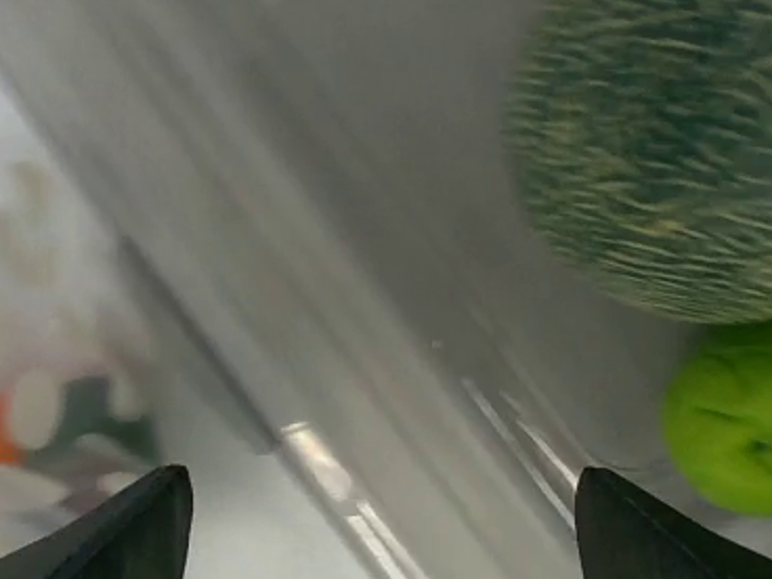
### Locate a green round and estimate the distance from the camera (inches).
766,418, 10.0 in

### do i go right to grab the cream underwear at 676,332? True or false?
I'd need a view that shows the cream underwear, and this one doesn't.

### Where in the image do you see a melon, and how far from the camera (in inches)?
731,101, 7.5 in

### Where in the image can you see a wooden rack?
I'd need a view that shows the wooden rack, and this one doesn't.

